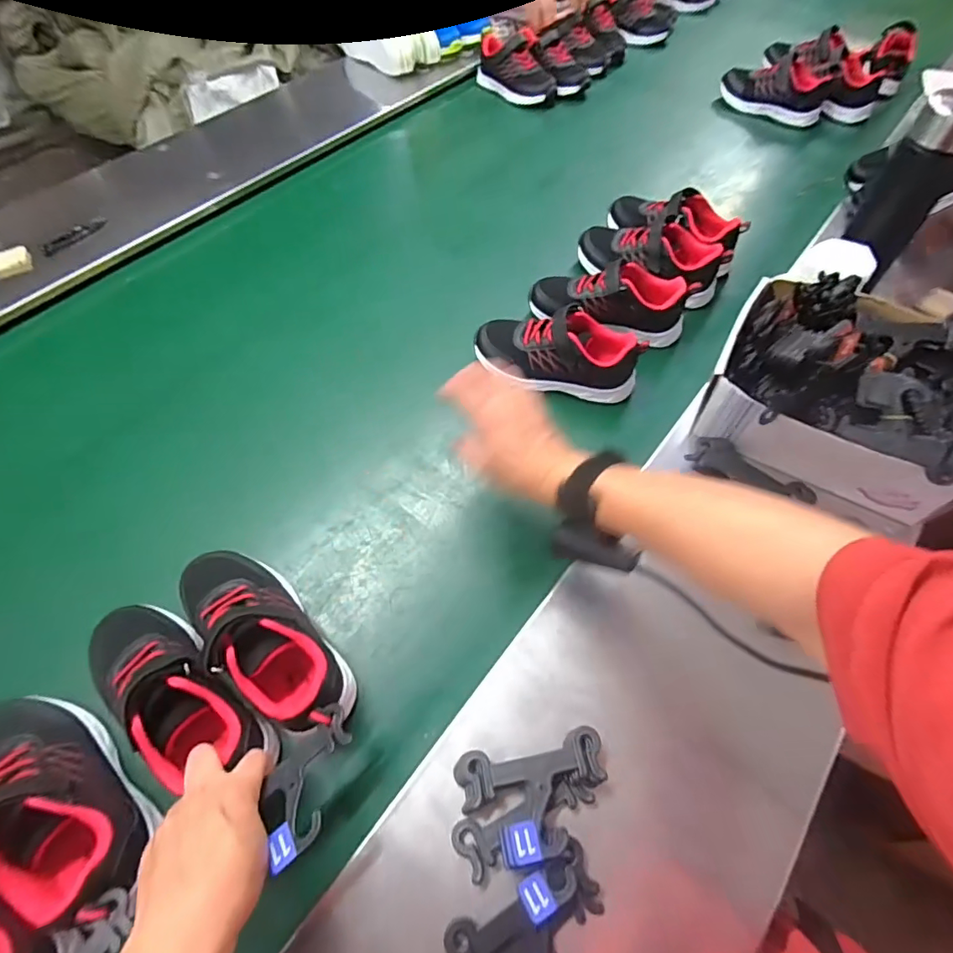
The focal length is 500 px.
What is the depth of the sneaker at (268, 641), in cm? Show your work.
Edge pixels: (201, 554), (326, 725)
Actual span across the view ~ 18.0 cm
Apparent span = sqrt((326 - 201)**2 + (725 - 554)**2) = 212 px
Depth = focal length * actual span / apparent span = 500 * 18.0 / 212 = 42.5 cm
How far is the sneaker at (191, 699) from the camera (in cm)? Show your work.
Edge pixels: (107, 614), (231, 768)
Actual span across the view ~ 15.8 cm
Apparent span = sqrt((231 - 107)**2 + (768 - 614)**2) = 198 px
Depth = focal length * actual span / apparent span = 500 * 15.8 / 198 = 39.9 cm
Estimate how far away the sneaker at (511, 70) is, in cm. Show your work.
Edge pixels: (476, 80), (554, 80)
Actual span across the view ~ 16.1 cm
Apparent span = 554 - 476 = 78 px
Depth = focal length * actual span / apparent span = 500 * 16.1 / 78 = 103.2 cm
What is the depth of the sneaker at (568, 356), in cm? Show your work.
Edge pixels: (474, 335), (636, 371)
Actual span across the view ~ 19.4 cm
Apparent span = sqrt((636 - 474)**2 + (371 - 335)**2) = 166 px
Depth = focal length * actual span / apparent span = 500 * 19.4 / 166 = 58.4 cm
